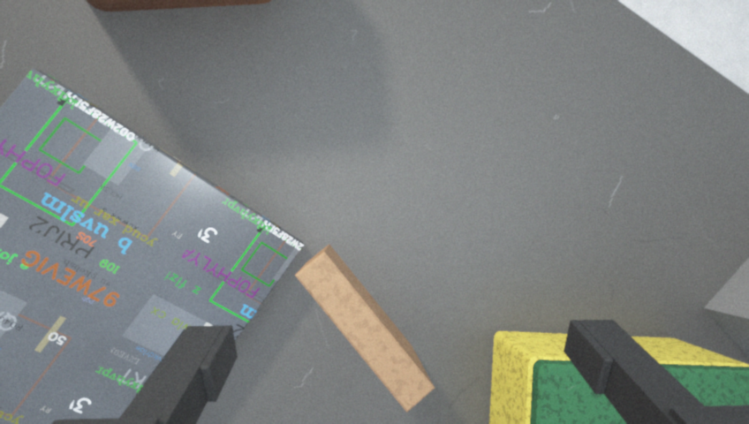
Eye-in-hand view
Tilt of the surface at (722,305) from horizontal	90 degrees
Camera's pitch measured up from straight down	5 degrees
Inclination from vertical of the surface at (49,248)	76 degrees
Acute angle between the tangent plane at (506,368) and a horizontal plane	90 degrees
